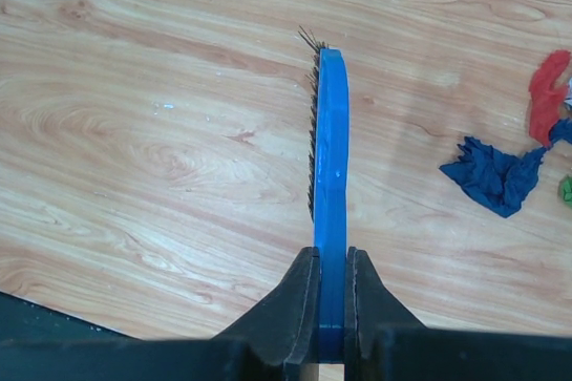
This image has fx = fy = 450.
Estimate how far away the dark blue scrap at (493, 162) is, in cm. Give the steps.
Real size ≈ 6.3 cm
Opposite edges: (464, 143), (532, 189)
Size in pixels = √((532 − 464)² + (189 − 143)²) = 82 px
Distance = focal length × real size ÷ size in pixels = 450 × 6.3 ÷ 82 = 34.6 cm
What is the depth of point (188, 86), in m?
0.395
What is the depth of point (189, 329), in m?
0.404
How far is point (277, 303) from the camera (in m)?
0.095
